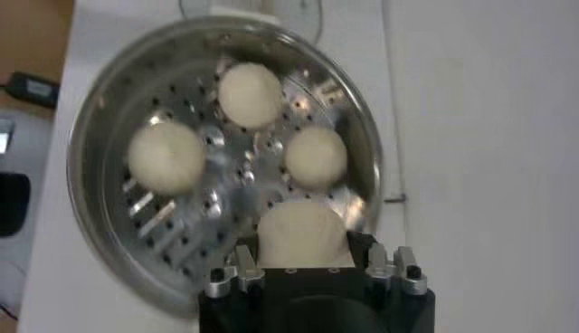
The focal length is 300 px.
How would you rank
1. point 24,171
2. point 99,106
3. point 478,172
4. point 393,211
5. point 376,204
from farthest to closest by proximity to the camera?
point 24,171 → point 393,211 → point 478,172 → point 376,204 → point 99,106

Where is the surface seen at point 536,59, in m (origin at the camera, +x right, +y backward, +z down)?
(0.473, -0.569, -0.217)

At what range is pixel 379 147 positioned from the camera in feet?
1.09

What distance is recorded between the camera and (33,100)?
1.07m

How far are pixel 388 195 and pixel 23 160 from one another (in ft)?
3.26

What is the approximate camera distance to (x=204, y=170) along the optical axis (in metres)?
0.34

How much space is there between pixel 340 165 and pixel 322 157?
25 millimetres

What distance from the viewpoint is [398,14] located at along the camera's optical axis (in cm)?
63.3

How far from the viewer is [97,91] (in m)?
0.26

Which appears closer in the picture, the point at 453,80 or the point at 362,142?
the point at 362,142

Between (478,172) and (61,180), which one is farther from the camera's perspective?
(478,172)

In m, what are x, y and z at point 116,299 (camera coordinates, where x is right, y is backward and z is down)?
(-0.244, -0.410, 0.176)

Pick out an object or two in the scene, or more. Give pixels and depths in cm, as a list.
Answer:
- steamed baozi [251, 94]: 33.6 cm
- steamer [109, 109]: 29.0 cm

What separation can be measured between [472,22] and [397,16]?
147 millimetres

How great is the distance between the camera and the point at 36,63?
43.49 inches

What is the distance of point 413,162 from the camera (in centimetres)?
57.0

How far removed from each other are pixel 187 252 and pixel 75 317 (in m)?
0.22

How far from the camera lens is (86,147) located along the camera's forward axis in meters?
0.26
